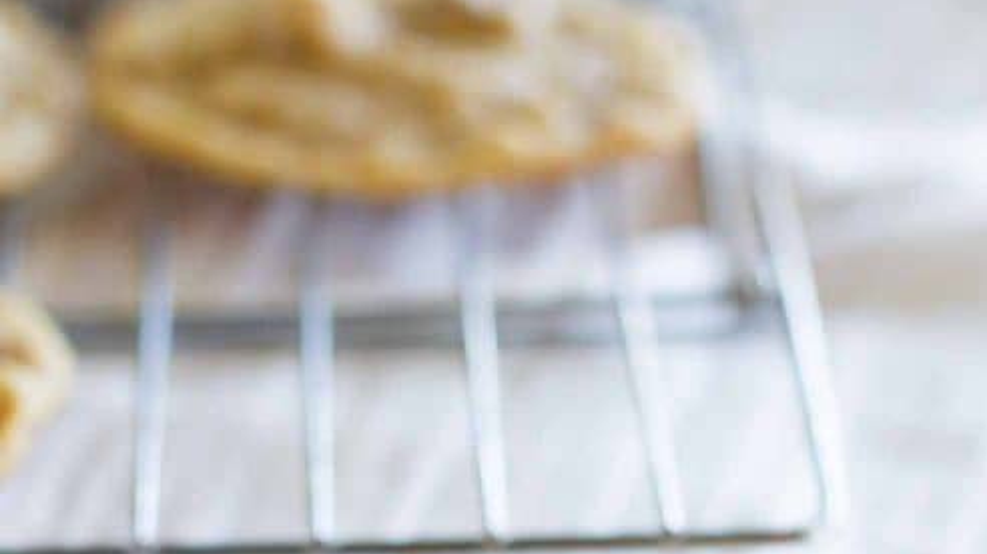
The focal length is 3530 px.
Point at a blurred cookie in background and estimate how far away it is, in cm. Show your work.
Location: (394, 75)
Edges: (93, 75), (695, 81)
Span in pixels = sqrt((695 - 93)^2 + (81 - 75)^2) = 602 px
Physical span: about 8.5 cm
Depth = focal length * physical span / span in pixels = 3530 * 8.5 / 602 = 49.8 cm
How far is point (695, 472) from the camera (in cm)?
44.6
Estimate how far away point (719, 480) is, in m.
0.444
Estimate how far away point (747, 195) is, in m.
0.503
